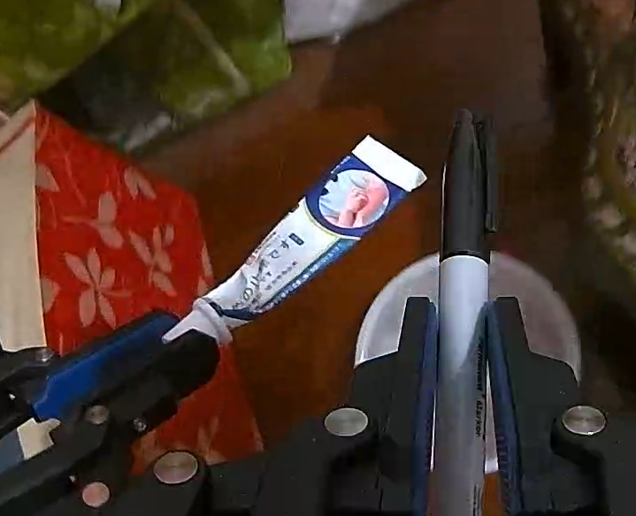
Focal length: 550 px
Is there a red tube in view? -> No.
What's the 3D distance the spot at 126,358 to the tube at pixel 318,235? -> I get 7 cm.
